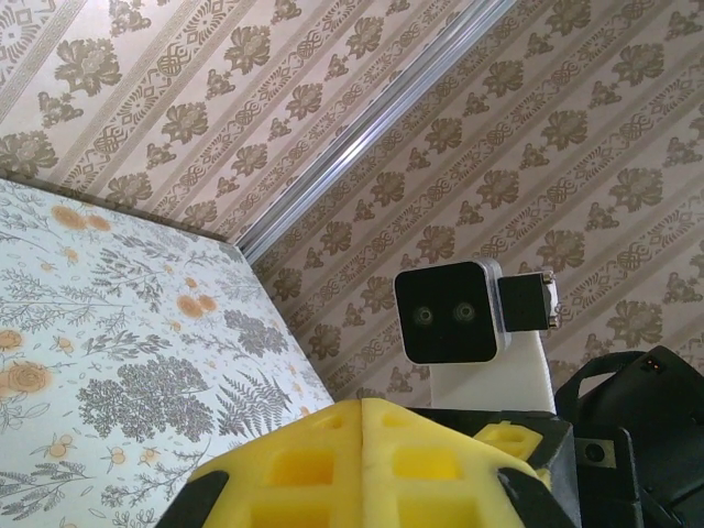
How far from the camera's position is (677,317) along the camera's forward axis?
1.884 feet

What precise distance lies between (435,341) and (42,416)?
13.15 inches

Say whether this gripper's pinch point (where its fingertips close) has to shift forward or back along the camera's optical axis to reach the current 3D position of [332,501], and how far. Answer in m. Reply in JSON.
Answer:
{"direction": "back", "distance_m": 0.037}

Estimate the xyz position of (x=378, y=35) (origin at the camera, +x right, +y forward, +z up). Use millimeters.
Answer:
(37, 681, 366)

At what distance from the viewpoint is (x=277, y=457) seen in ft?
0.231

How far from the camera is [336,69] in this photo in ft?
2.245

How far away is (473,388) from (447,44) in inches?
29.11

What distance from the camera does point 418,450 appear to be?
0.071 m

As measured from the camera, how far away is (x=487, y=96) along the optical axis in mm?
735

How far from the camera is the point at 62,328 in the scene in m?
0.404

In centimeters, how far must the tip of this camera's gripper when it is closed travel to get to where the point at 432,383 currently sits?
9.7

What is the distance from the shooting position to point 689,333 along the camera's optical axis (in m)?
0.566

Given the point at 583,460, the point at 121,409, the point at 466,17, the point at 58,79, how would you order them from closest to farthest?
the point at 583,460, the point at 121,409, the point at 58,79, the point at 466,17

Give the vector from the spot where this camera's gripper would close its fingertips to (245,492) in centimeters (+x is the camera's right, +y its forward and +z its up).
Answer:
(-1.7, -3.5, 0.3)

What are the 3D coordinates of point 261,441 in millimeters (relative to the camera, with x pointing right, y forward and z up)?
(-16, 73, -30)

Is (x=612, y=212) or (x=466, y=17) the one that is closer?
(x=612, y=212)

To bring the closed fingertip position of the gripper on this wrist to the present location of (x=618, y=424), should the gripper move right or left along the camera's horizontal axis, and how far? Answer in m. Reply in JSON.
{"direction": "right", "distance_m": 0.121}

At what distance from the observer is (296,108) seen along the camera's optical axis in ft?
2.290

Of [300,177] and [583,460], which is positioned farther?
[300,177]

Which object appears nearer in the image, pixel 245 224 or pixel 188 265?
pixel 188 265

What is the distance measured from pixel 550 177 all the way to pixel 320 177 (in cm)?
40.5

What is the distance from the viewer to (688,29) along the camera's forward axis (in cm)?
62.2

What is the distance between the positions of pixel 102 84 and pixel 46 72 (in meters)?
0.055

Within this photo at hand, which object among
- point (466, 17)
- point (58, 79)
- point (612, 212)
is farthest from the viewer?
point (466, 17)

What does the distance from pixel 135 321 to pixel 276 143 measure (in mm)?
386

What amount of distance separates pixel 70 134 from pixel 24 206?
0.105 metres

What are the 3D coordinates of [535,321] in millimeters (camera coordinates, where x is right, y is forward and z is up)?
(68, 163, -22)
